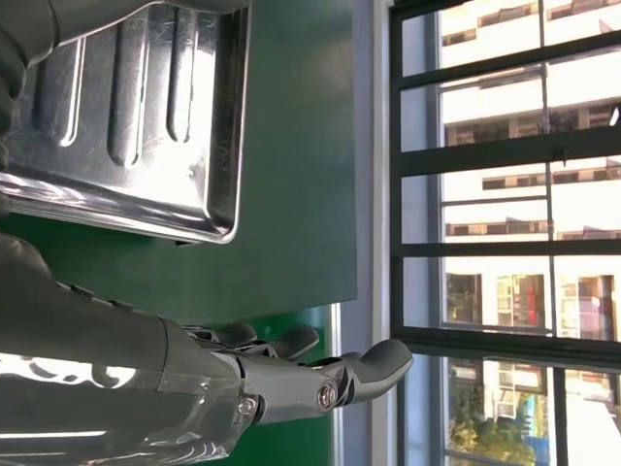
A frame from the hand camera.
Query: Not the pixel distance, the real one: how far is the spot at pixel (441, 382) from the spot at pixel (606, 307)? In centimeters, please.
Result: Best guess: 118.0 cm.
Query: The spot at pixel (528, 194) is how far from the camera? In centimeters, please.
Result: It's 288.8 cm away.
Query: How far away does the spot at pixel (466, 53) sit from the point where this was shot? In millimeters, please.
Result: The camera is 3137 mm from the spot at pixel (466, 53).
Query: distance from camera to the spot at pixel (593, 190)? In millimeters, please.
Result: Roughly 2725 mm from the viewpoint.
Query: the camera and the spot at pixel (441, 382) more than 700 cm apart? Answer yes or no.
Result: No.
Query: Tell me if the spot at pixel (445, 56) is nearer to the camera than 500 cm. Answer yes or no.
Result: Yes.
